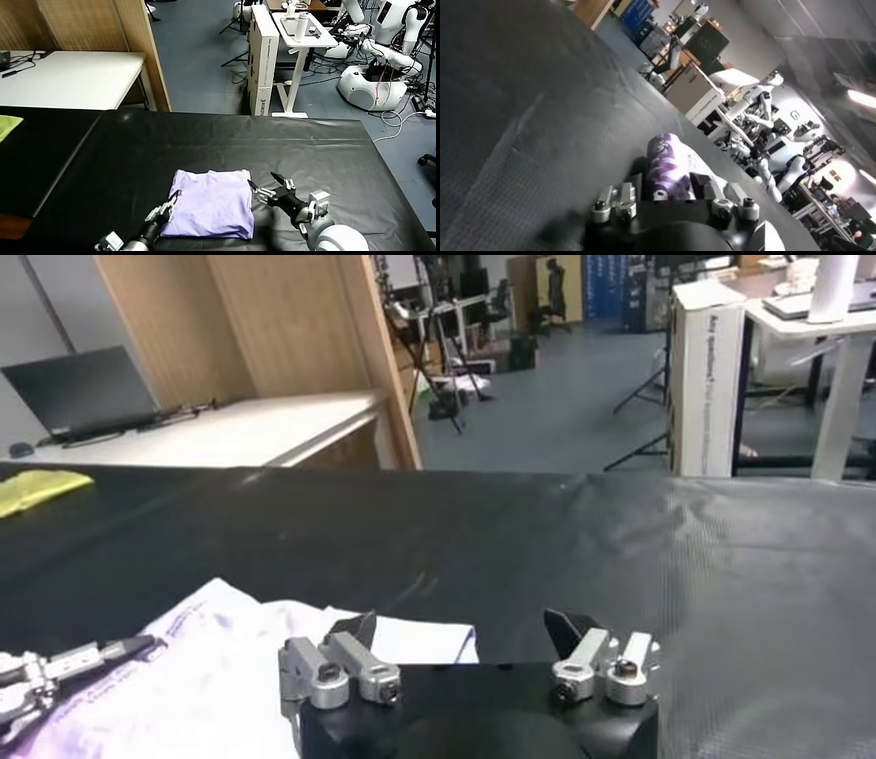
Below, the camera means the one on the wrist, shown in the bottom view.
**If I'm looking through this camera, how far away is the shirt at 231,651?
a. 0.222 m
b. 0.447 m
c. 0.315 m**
c

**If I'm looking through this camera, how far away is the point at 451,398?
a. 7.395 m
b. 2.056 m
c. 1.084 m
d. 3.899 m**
d

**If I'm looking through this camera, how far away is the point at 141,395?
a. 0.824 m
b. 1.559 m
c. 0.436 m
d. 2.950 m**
b

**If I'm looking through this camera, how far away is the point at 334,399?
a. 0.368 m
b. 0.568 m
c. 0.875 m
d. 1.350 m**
d

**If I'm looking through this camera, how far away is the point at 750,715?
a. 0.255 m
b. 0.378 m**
a

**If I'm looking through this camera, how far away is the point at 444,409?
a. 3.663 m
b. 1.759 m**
a

